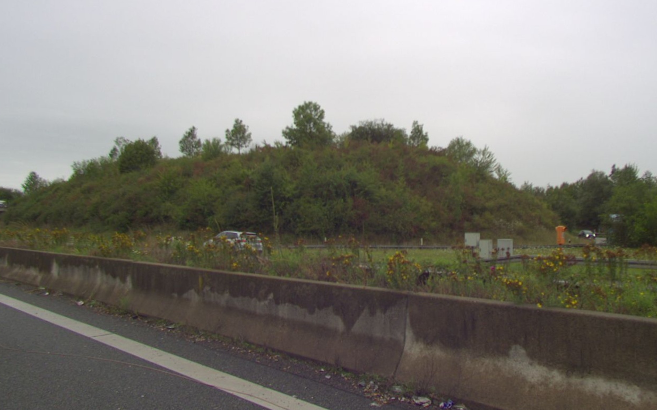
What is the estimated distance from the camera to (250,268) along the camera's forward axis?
7.34m

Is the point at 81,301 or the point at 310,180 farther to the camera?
the point at 310,180

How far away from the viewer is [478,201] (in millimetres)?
63810

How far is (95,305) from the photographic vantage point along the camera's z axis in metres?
9.43

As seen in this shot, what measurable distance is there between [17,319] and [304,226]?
4975 centimetres

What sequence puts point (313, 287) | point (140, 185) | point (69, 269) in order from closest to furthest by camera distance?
1. point (313, 287)
2. point (69, 269)
3. point (140, 185)

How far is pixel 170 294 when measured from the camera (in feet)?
26.2

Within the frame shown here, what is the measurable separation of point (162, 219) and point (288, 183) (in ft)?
59.2

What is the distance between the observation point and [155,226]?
67.7m

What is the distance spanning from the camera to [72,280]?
11.0 m

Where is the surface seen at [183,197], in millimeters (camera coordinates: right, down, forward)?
(-17878, -987, 66629)

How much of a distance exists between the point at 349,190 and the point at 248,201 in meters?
11.4

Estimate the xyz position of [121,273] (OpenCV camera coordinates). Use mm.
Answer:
(-3611, 1162, 9392)

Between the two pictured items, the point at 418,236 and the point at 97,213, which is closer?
the point at 418,236

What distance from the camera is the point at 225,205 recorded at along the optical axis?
63007 mm

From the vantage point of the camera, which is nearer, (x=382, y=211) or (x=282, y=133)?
(x=382, y=211)

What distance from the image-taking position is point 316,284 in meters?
5.63

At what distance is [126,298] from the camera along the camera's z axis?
8.84m

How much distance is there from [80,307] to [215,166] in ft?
219

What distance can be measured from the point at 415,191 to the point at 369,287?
62.0 m

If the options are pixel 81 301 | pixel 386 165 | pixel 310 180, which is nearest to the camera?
pixel 81 301

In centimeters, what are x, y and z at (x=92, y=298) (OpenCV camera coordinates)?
(-431, 166, 987)

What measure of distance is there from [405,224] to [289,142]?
27882 mm
